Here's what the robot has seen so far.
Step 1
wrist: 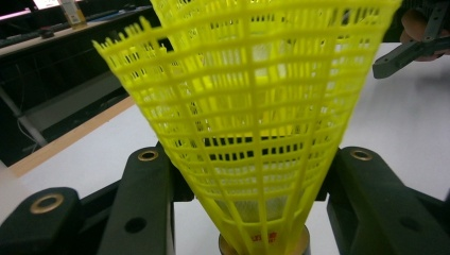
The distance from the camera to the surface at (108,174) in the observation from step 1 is 11.4 inches.
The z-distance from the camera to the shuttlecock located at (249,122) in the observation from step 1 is 2.2 inches.
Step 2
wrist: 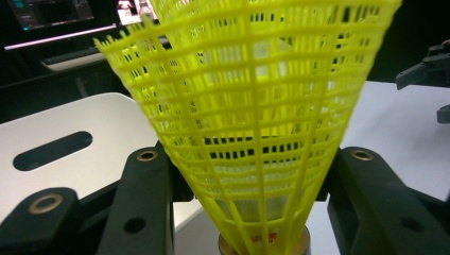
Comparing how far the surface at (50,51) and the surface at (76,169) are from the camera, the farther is the surface at (50,51).
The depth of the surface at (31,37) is 50.8 inches.
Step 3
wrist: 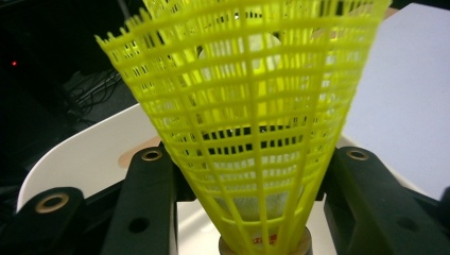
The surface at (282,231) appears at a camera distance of 2.9 inches.
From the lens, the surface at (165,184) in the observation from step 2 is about 2.6 inches away.
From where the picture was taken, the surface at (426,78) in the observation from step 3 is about 14.4 inches away.
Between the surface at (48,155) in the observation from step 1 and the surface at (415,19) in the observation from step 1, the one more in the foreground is the surface at (415,19) in the observation from step 1.
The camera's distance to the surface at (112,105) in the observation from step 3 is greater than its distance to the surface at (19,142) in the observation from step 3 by 14.0 inches.
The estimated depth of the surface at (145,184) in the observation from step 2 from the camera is 2.6 inches.
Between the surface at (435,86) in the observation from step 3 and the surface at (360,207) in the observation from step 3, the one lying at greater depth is the surface at (435,86) in the observation from step 3.
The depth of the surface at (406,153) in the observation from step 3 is 11.1 inches.
